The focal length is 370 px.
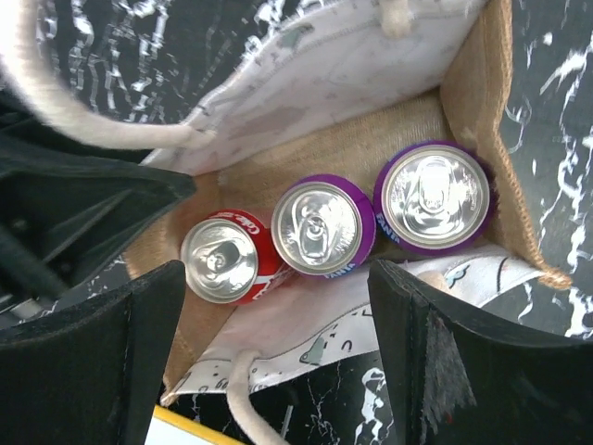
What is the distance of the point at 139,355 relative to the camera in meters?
0.10

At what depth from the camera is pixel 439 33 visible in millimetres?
184

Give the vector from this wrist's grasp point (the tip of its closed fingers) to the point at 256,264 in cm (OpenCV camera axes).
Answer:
(-1.7, 0.7, 7.5)

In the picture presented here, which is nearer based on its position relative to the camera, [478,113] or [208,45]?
[478,113]

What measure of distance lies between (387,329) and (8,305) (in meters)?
0.15

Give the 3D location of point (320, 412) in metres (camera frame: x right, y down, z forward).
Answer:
(0.021, 0.173, 0.336)

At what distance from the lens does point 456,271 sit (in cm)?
17.5

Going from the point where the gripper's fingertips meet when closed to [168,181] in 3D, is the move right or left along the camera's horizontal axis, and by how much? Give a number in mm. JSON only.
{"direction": "left", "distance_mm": 57}

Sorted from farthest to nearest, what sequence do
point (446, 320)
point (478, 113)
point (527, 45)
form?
1. point (527, 45)
2. point (478, 113)
3. point (446, 320)

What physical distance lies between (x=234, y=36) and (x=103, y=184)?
245mm

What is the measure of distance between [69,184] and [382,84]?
0.655ft

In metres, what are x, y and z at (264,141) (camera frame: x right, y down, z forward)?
(-0.027, -0.070, 0.302)

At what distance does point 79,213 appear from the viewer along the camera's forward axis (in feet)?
0.53

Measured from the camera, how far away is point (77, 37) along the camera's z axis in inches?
15.71

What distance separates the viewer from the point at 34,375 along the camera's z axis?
0.06 metres

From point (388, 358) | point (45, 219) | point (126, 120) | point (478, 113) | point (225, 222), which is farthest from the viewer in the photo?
point (126, 120)

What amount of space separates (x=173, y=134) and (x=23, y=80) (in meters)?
0.07

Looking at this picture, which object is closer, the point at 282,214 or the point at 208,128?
the point at 208,128

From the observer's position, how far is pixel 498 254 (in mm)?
171

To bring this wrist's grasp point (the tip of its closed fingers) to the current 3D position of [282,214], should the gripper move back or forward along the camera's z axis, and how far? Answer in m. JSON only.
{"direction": "forward", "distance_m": 0.067}

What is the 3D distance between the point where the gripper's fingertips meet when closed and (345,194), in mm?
75

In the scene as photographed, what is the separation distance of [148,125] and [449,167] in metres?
0.15

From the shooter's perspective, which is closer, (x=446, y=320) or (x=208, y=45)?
(x=446, y=320)

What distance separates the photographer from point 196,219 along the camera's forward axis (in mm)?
258

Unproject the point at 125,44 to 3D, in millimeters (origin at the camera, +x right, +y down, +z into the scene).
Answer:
(-181, -191, 381)

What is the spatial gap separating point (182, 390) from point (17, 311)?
0.312 feet

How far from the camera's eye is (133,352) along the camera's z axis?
0.329 feet
